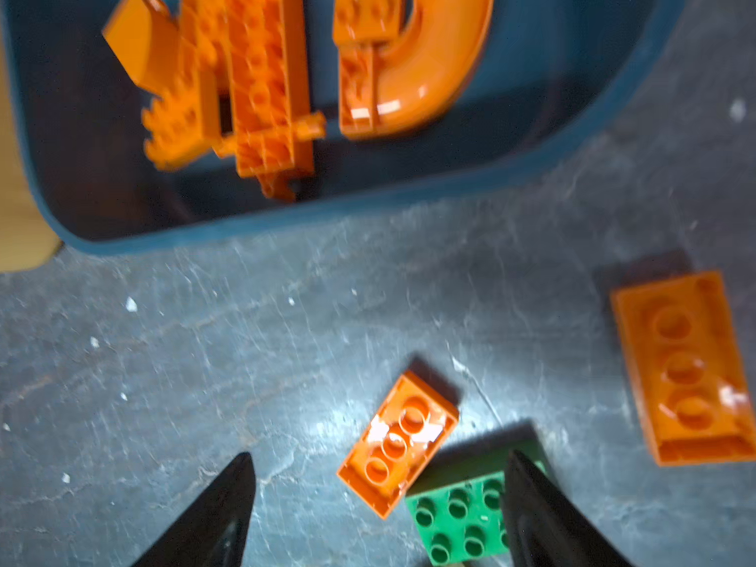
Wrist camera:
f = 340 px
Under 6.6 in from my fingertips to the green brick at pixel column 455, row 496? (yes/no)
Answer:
Yes
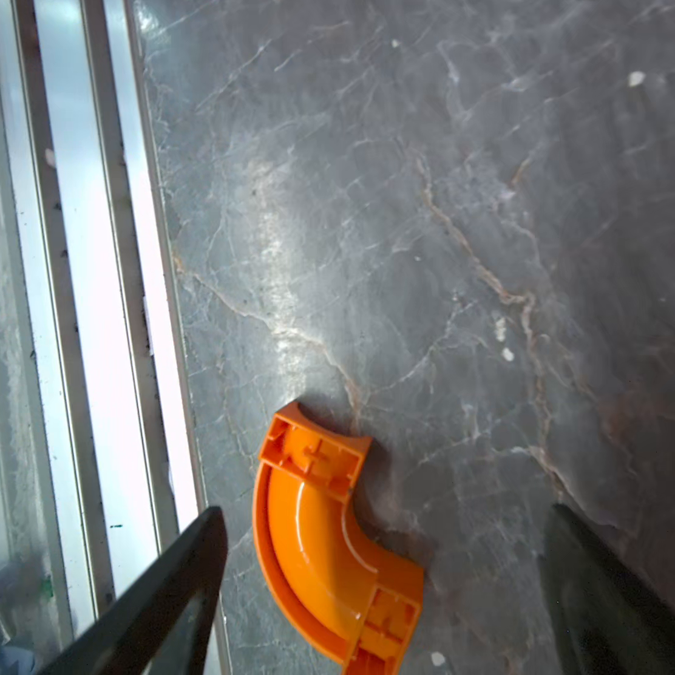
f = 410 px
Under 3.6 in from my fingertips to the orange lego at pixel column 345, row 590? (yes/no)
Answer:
Yes
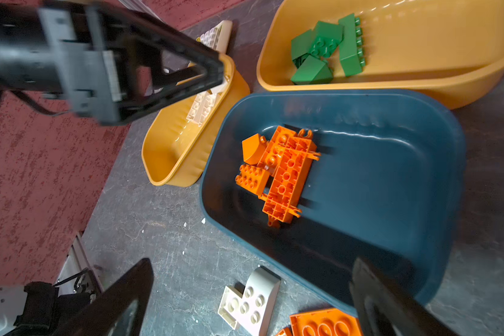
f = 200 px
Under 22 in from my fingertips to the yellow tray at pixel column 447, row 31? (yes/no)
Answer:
Yes
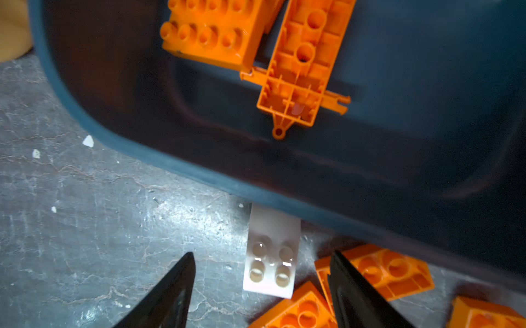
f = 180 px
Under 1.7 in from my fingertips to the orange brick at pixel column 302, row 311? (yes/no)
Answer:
No
